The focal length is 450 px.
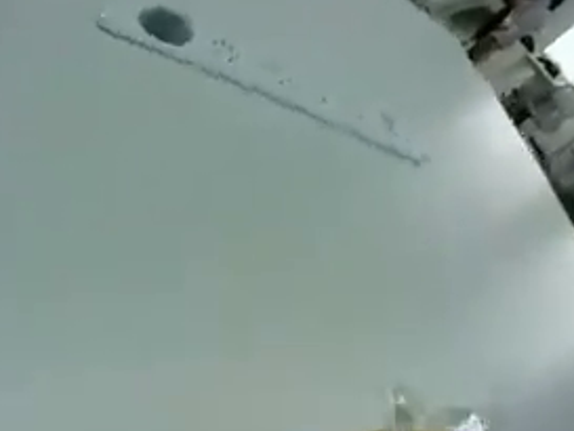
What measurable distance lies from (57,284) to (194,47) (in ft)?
0.625

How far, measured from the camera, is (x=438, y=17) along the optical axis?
257.3 centimetres

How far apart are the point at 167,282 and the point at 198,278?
0.015 m

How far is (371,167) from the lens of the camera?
0.329 metres

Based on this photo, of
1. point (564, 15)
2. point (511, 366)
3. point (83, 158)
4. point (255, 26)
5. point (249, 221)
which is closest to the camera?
point (83, 158)

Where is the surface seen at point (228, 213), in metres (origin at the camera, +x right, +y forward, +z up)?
(-0.029, 0.218, 0.001)

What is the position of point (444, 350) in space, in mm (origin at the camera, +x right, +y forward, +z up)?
(93, 250, -82)

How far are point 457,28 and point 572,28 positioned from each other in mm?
3272

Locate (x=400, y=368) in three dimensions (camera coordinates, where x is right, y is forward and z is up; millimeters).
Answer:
(57, 219, -81)

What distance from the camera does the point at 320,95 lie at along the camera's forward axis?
0.344m

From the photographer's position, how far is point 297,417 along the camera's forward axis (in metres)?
0.170

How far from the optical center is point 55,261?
0.495 feet

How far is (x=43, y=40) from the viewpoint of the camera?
202 mm

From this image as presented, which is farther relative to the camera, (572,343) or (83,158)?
(572,343)

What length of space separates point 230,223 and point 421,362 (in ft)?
0.424

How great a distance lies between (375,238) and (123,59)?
18.9cm

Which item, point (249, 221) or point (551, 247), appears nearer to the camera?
point (249, 221)

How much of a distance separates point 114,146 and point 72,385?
0.362ft

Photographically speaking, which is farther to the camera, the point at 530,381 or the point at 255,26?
the point at 255,26

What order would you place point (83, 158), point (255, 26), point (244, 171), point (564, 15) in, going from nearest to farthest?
point (83, 158), point (244, 171), point (255, 26), point (564, 15)

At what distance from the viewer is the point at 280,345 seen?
189 mm

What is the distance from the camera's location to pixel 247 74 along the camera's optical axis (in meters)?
0.301

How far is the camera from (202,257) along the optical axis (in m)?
0.194
